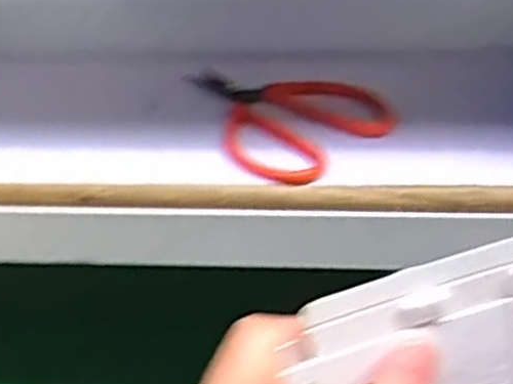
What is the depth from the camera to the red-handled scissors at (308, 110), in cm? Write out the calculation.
Edges: (188, 81), (382, 97)
Actual size across the view ≈ 11.4 cm
Apparent size = √((382 - 188)² + (97 - 81)²) = 195 px
Focal length ≈ 790 px
Distance from the camera = focal length × actual size / apparent size = 790 × 11.4 / 195 = 46.2 cm
